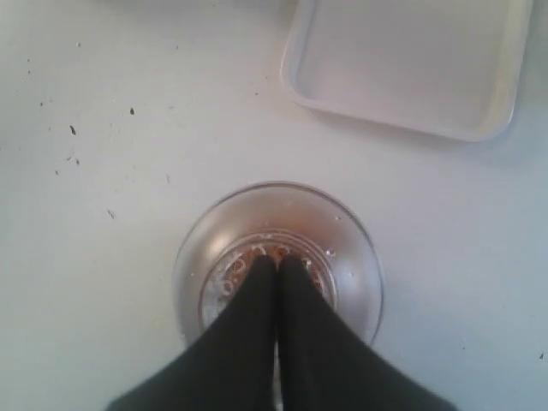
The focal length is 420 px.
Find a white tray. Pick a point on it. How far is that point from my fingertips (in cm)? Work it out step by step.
Where the fingertips would meet: pixel (278, 305), depth: about 12.0 cm
White tray: pixel (429, 66), depth: about 33.2 cm
Ahead = object depth - fingertip depth = 33.2 - 12.0 = 21.2 cm
Right of the fingertips: about 12.1 cm
Down from the fingertips: about -12.8 cm
Straight-line distance = sqrt(ahead^2 + right^2 + down^2) = sqrt(21.2^2 + 12.1^2 + (-12.8)^2) = 27.6 cm
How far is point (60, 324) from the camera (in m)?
0.33
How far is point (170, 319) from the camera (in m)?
0.32
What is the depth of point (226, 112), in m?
0.34
